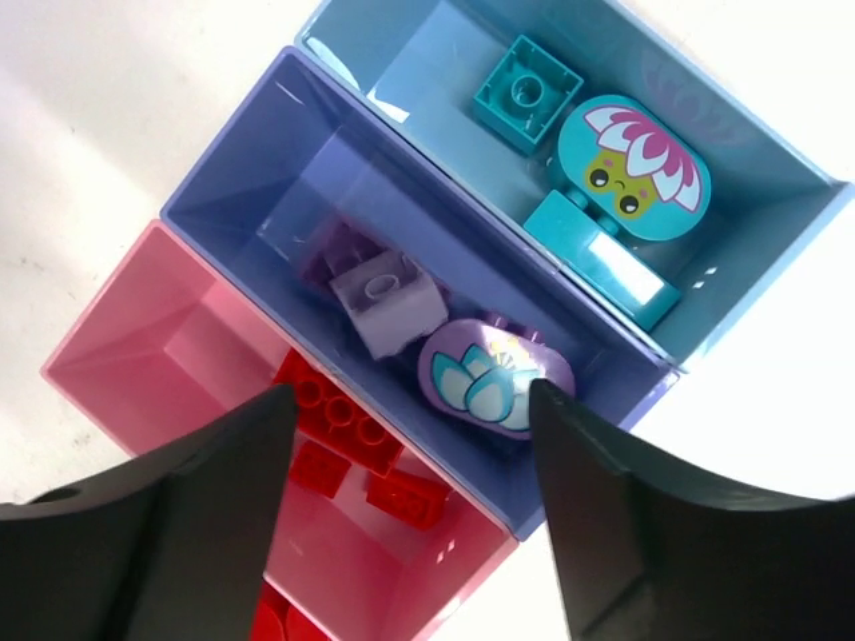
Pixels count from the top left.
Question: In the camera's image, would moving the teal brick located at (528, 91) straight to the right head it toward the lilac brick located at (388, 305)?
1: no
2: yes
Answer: 1

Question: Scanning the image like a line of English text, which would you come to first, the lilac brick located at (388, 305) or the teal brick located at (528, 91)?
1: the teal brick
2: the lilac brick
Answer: 2

